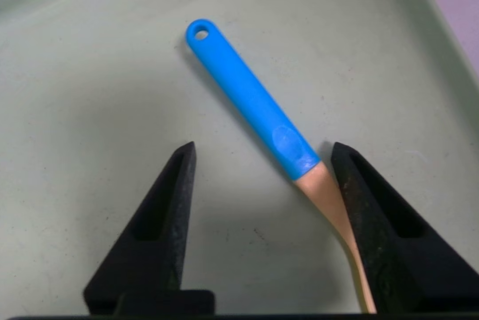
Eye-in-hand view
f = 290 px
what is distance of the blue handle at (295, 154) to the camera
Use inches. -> 4.6 inches.
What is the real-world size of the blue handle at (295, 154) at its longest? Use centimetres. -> 8.1 centimetres.
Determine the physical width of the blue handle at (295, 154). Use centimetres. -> 1.4 centimetres.
